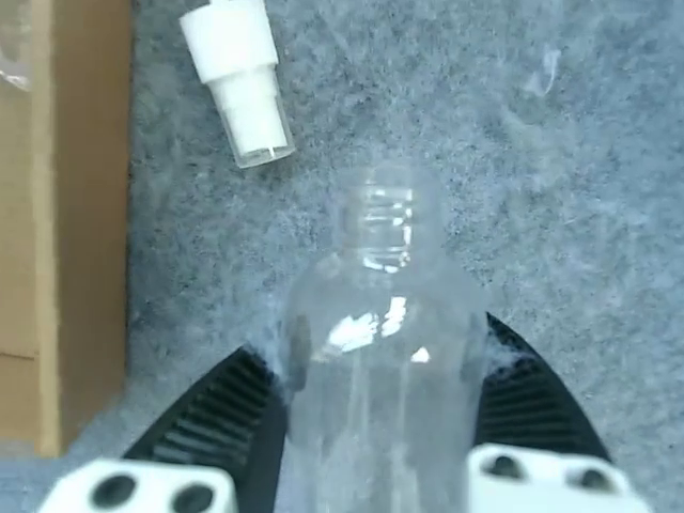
> Give me the direct distance from the grey carpet located at (576, 182) to the spot at pixel (612, 407). (in cm)
about 7.9 centimetres
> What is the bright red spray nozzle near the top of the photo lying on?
The nozzle is white, not red, and it's lying on a mottled grey-blue surface.
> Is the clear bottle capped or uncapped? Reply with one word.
Uncapped
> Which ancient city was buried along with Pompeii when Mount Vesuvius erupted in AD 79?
Herculaneum
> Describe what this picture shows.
A gripper with black ridged fingers is at a clear plastic bottle above a mottled grey-blue surface, with a white spray top lying nearby and part of a cardboard box on the left.
